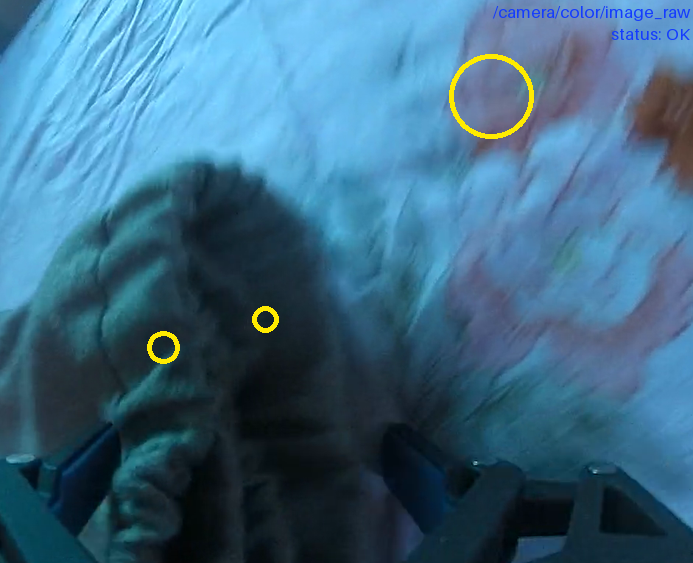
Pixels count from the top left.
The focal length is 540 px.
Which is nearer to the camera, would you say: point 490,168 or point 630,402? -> Should be point 630,402.
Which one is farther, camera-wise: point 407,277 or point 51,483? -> I'd go with point 407,277.
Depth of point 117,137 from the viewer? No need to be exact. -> 34 cm or so.
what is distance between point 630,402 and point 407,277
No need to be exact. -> Best guess: 7 cm.
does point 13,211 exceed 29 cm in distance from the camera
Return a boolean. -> True
